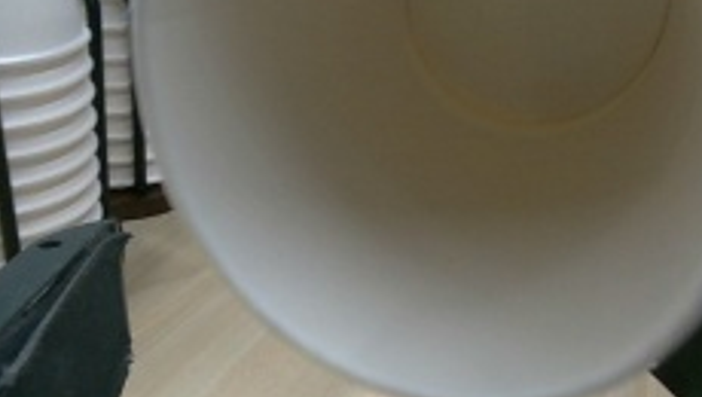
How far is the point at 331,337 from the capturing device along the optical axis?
106 mm

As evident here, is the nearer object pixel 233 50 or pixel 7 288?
pixel 7 288

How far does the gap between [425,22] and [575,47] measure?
0.034 m

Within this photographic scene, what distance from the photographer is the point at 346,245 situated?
122 mm

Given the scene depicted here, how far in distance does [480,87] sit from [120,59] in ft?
0.729

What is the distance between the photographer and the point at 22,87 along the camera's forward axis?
241 millimetres

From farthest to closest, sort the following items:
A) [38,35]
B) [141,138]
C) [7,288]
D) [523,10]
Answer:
[141,138] → [38,35] → [523,10] → [7,288]

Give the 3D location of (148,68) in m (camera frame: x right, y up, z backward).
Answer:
(-0.031, 0.020, -0.101)

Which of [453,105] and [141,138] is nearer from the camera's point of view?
[453,105]

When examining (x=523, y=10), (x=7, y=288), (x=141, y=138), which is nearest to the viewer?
(x=7, y=288)

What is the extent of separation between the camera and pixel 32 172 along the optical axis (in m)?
0.256

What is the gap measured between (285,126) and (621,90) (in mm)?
75

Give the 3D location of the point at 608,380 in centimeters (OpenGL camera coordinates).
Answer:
(3.4, -2.4, -8.7)

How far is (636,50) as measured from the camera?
5.61 inches

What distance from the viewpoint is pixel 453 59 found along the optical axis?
0.510 feet

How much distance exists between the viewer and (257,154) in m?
0.119

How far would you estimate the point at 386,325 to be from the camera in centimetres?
11.0

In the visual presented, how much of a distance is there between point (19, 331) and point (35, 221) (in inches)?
8.49

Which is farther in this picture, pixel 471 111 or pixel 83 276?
pixel 471 111

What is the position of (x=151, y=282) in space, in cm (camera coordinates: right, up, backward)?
(-9.4, -4.0, -31.0)

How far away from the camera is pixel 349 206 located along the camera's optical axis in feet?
0.421

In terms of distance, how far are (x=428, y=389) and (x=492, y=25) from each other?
8.8 cm
